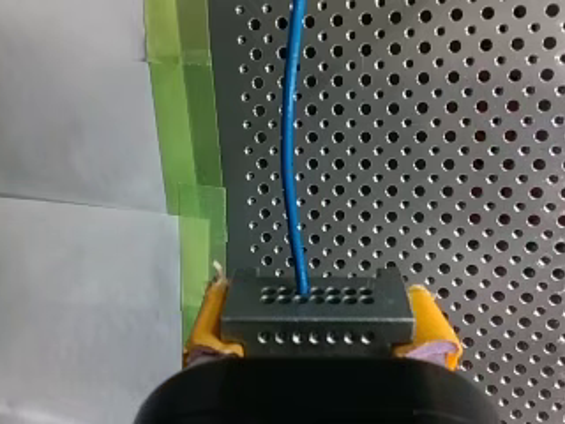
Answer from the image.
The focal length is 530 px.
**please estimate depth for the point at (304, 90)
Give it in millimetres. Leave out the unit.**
392

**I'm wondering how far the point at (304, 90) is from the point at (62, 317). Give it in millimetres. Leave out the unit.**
318

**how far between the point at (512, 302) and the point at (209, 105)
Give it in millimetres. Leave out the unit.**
276

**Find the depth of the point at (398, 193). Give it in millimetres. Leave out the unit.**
395

